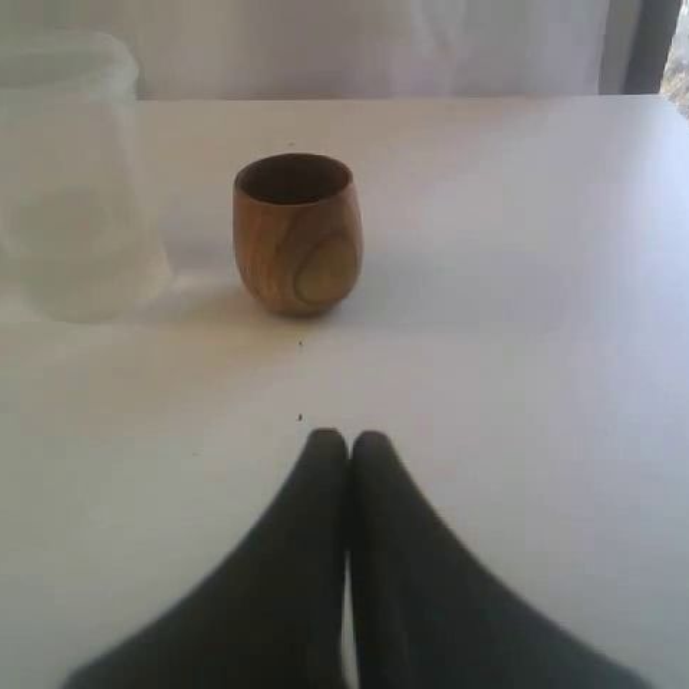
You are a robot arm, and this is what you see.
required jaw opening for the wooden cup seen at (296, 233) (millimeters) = 80
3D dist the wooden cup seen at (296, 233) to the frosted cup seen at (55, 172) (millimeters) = 138
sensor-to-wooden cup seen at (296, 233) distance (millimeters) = 412
